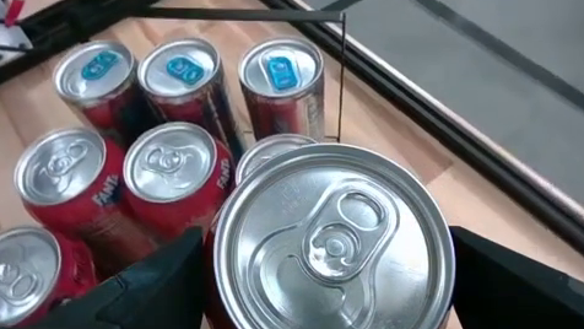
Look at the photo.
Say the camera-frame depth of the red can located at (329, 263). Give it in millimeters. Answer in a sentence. The red can located at (329, 263) appears at a camera distance of 84 millimeters.
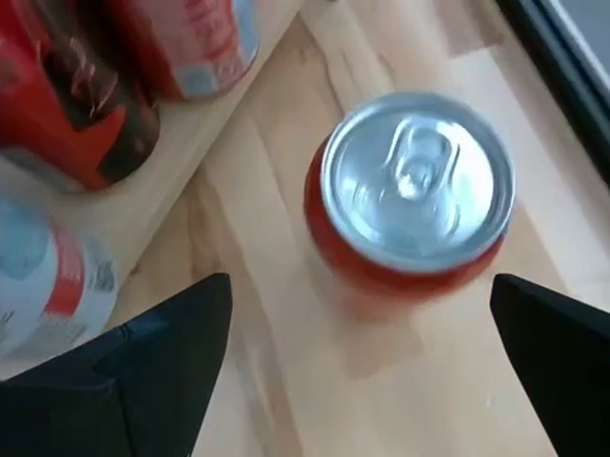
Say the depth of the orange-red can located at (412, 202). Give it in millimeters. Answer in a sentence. The orange-red can located at (412, 202) appears at a camera distance of 113 millimeters.
